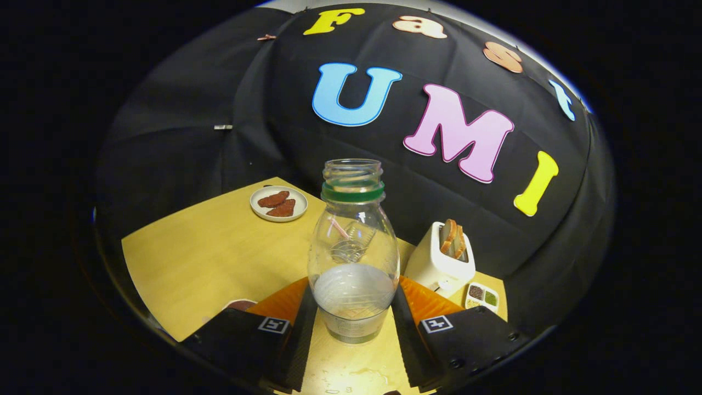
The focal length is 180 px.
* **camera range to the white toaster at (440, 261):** 0.306 m
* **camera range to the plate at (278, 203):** 0.583 m
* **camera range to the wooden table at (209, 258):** 0.304 m
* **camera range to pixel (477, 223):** 0.582 m
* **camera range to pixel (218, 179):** 0.886 m
